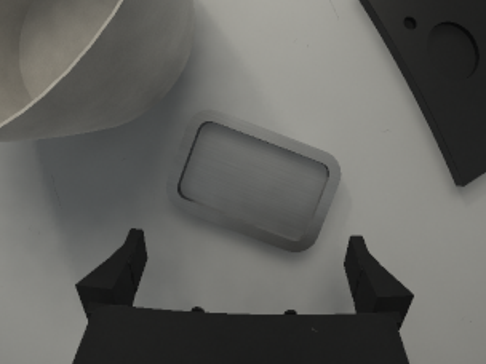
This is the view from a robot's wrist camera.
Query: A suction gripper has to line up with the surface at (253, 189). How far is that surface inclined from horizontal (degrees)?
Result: 0
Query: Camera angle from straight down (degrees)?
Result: 5
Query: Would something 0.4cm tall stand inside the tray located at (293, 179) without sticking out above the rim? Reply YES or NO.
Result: YES.
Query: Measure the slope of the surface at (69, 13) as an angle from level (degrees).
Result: 0
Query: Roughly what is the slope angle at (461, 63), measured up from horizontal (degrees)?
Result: 0
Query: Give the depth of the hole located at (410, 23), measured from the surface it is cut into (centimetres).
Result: 0.6
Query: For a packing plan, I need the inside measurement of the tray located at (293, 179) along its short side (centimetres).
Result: 4.6
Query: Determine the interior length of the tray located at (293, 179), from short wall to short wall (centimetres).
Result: 7.8
